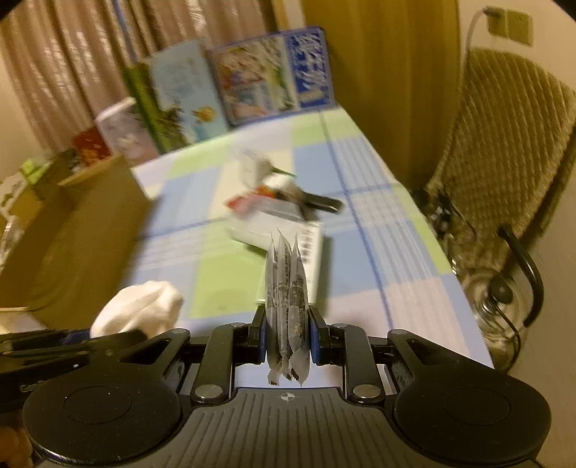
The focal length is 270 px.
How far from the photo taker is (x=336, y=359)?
0.091 meters

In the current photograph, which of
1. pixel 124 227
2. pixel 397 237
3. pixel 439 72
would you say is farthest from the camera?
pixel 439 72

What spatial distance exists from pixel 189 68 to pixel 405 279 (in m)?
0.626

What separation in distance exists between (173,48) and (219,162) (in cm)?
31.4

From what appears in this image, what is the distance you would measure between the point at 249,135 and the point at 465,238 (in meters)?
0.682

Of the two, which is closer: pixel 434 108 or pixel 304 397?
pixel 304 397

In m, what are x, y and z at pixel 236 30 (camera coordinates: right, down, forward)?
(-0.289, -1.221, 1.109)

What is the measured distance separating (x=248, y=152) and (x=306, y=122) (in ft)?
0.821

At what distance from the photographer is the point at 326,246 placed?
34.3cm

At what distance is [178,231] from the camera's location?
428 millimetres

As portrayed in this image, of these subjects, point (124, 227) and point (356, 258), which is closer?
point (356, 258)

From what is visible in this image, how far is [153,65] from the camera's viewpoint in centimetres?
46.7

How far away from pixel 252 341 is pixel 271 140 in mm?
551

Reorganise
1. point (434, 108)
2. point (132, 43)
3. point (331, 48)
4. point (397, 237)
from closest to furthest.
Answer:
point (397, 237) < point (331, 48) < point (434, 108) < point (132, 43)

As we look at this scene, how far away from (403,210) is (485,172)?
0.504 meters

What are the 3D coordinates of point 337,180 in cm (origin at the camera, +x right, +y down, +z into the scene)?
(8.1, -11.3, 42.9)

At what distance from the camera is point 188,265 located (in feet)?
1.213

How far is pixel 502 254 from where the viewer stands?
1.874 feet

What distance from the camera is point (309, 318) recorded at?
118mm

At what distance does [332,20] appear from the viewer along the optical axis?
0.525 meters

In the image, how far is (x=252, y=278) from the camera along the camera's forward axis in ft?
1.092

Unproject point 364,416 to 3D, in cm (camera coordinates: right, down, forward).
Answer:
(1.7, 3.6, 4.8)

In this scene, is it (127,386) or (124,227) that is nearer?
(127,386)
